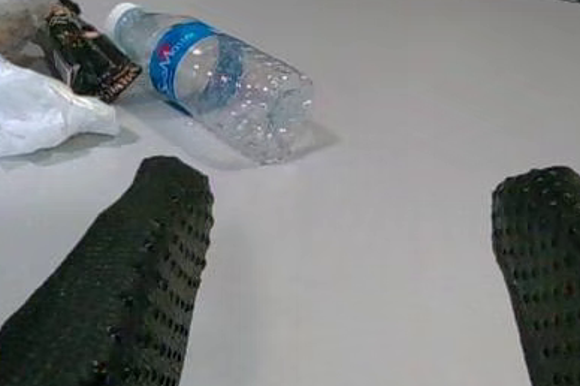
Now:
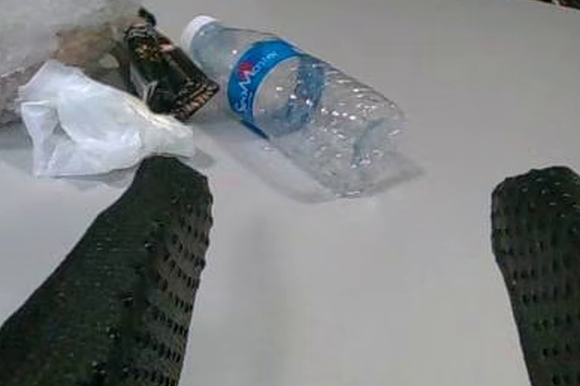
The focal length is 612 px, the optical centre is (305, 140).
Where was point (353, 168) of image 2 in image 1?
[270, 137]
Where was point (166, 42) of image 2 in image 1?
[91, 29]
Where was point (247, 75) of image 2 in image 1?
[167, 55]
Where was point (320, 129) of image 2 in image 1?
[241, 104]
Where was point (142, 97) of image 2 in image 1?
[66, 81]
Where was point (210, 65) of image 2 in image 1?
[132, 49]
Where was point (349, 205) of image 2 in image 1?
[268, 172]
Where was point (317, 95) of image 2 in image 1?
[234, 71]
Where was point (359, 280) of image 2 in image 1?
[274, 236]
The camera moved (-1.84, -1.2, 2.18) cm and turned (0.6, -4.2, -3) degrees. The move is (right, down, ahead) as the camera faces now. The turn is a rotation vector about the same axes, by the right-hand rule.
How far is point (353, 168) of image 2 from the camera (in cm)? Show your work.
In image 1: (270, 137)
Lens distortion: small
Corrected for the turn = (270, 137) rotated by (-0.6, 4.2, 3) degrees = (315, 143)
Disparity in x = 315 − 353 = -38 px
Pixels from centre = 315 − 305 = 10 px
Depth = (focal length × move right − pixels from centre × move ahead) / disparity = (612 × (-1.84) − 10 × 2.18) / (-38) = (-1126.08 − 21.8) / (-38) = -1147.88 / (-38) = 30.2 cm
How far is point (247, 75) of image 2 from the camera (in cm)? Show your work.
In image 1: (167, 55)
Lens distortion: small
Corrected for the turn = (167, 55) rotated by (-0.6, 4.2, 3) degrees = (218, 57)
Disparity in x = 218 − 247 = -29 px
Pixels from centre = 218 − 305 = -87 px
Depth = (focal length × move right − pixels from centre × move ahead) / disparity = (612 × (-1.84) − (-87) × 2.18) / (-29) = (-1126.08 − (-189.66)) / (-29) = -936.42 / (-29) = 32.3 cm
